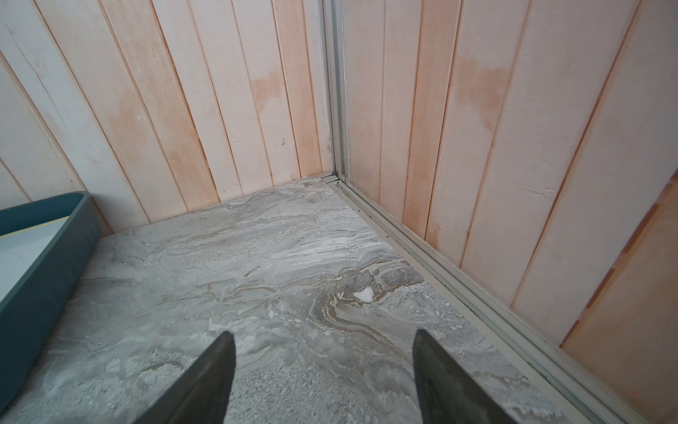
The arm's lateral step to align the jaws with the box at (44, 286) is 12 in to the left.
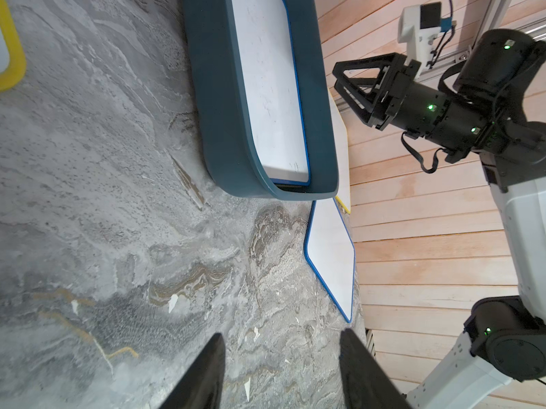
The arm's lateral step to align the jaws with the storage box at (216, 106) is 2 in to the left.
